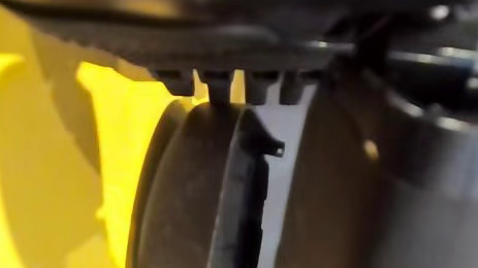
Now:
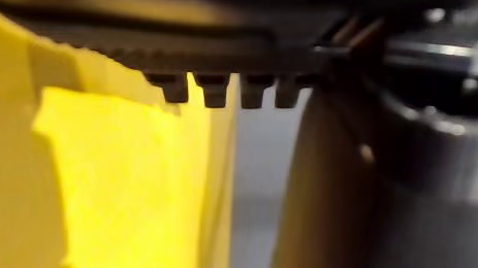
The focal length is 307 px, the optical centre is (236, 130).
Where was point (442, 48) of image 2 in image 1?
moved
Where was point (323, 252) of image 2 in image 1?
on the gripper
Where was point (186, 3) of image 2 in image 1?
moved
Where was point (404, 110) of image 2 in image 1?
on the gripper
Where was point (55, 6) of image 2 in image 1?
on the gripper
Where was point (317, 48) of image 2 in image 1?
on the gripper
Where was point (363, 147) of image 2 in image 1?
on the gripper
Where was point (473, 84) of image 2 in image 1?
on the gripper
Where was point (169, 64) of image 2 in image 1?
on the gripper
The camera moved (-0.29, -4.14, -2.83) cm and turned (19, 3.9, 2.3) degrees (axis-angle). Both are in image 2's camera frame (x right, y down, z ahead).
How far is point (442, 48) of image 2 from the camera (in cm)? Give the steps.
Same point in image 1: it moved, so can't triangulate
Depth ≈ 5.5 cm
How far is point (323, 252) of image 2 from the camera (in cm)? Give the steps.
Same point in image 1: it moves with the camera, so can't triangulate
Depth ≈ 6.1 cm
